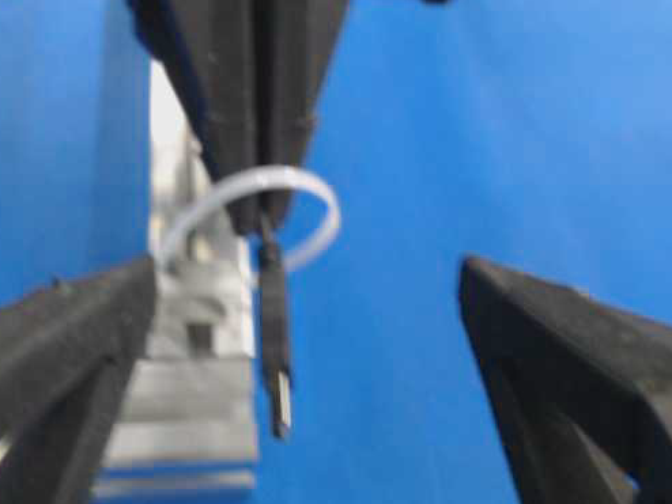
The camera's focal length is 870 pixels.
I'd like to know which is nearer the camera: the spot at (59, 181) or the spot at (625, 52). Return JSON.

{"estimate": "spot at (59, 181)"}

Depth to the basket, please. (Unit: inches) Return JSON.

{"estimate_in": null}

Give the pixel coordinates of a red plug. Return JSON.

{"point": null}

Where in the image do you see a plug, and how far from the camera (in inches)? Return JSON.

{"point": [276, 374], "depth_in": 7.8}

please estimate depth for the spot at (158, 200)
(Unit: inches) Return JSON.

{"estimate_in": 10.5}

